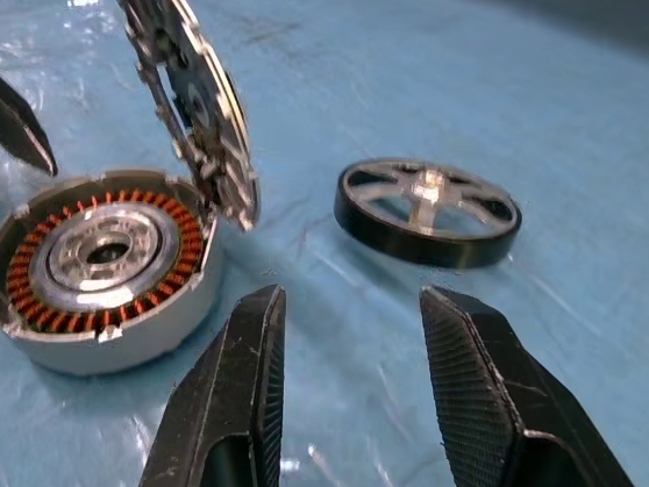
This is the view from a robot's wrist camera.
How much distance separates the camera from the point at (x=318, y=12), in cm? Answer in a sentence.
The distance between the lens and the point at (x=318, y=12) is 43.1 cm.
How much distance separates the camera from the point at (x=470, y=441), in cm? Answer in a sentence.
The distance between the lens and the point at (x=470, y=441) is 7.3 cm.
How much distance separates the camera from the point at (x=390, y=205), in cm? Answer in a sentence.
The distance between the lens and the point at (x=390, y=205) is 20.2 cm.
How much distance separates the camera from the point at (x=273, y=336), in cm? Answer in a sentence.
The distance between the lens and the point at (x=273, y=336) is 7.7 cm.
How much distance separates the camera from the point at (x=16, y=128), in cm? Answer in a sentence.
The distance between the lens and the point at (x=16, y=128) is 20.4 cm.
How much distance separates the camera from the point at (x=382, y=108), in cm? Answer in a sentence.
The distance between the lens and the point at (x=382, y=108) is 31.6 cm.
